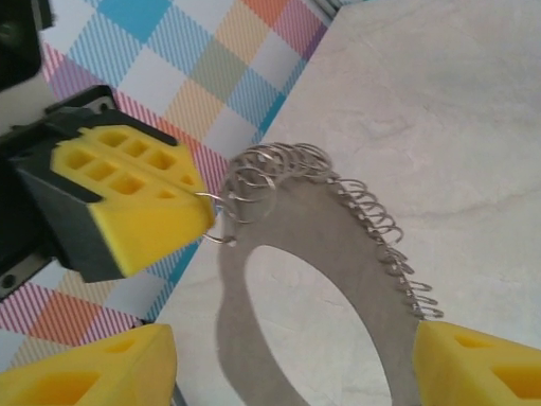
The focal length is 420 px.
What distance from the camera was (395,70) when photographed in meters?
0.579

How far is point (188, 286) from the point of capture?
0.727 meters

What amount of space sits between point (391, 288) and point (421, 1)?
57.4cm

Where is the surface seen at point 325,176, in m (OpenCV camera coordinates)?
(0.024, -0.011, 0.177)

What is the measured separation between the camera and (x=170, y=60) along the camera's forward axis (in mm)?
722

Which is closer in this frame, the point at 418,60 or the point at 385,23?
the point at 418,60

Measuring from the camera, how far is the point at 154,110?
729mm

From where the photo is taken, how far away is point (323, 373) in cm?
44.0

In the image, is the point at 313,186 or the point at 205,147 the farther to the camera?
the point at 205,147

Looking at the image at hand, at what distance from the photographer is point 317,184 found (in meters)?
0.175

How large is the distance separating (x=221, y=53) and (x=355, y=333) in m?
0.556

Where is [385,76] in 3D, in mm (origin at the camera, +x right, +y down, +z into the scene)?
(167, -182, 588)

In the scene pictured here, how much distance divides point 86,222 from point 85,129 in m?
0.045

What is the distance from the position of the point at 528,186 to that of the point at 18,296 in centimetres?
74.8

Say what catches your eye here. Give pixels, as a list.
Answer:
- keyring (307, 221)

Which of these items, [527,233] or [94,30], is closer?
[527,233]

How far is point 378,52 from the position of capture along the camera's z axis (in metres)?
0.629

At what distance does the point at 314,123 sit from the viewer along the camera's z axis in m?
0.668
